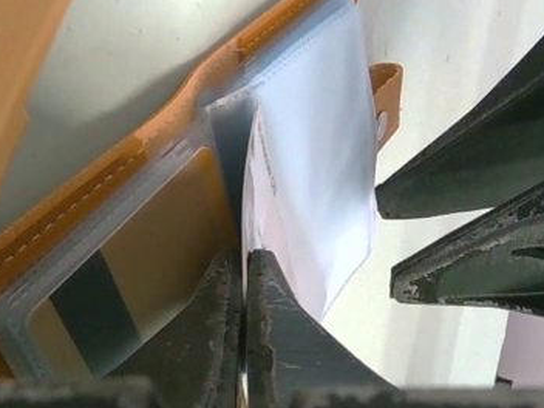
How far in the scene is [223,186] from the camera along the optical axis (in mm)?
151

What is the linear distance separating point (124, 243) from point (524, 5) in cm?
37.8

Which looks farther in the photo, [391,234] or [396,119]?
[391,234]

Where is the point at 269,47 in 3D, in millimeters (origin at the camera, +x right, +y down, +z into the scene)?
(-1, -39, 164)

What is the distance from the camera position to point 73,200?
0.400 ft

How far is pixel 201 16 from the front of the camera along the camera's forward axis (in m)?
0.15

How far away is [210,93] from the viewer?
15.0 cm

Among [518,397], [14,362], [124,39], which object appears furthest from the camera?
[124,39]

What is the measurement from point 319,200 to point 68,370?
0.307 ft

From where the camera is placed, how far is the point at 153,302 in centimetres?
13.5

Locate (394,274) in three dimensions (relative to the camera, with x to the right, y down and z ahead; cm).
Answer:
(3.4, 2.0, 18.9)

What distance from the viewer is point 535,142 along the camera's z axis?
195mm

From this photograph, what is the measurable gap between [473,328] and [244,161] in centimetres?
35.4

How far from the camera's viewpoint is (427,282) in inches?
7.21

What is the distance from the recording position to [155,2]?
0.14 m

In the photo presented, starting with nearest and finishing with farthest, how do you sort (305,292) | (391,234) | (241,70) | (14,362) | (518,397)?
(518,397) → (14,362) → (241,70) → (305,292) → (391,234)

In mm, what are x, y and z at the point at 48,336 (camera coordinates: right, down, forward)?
(-38, 22, 112)

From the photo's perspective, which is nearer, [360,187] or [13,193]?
[13,193]

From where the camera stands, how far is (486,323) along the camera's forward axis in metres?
0.50

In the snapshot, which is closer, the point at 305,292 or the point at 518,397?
the point at 518,397

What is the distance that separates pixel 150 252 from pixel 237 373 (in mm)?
49

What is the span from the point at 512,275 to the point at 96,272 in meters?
0.11

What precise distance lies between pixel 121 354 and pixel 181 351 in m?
0.04
